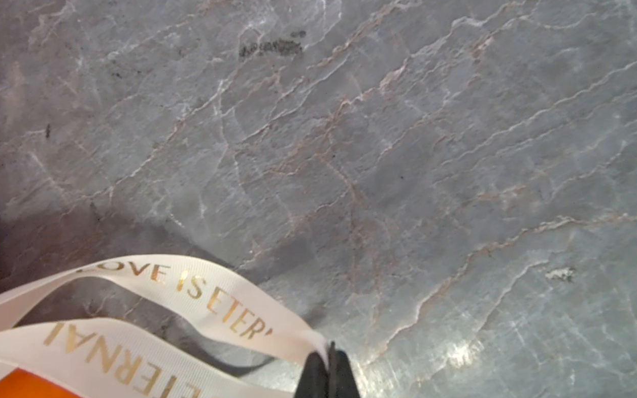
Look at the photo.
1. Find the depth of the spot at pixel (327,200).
About 141 mm.
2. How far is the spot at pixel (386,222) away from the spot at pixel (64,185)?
About 138 mm.
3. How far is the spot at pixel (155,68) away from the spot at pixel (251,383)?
~130 mm
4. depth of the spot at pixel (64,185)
Close to 149 mm.
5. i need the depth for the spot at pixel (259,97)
The spot at pixel (259,97) sits about 140 mm away.
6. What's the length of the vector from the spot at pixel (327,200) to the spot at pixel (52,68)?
130 mm
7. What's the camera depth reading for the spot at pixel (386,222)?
I'd say 139 mm.
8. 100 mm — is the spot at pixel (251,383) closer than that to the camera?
No.
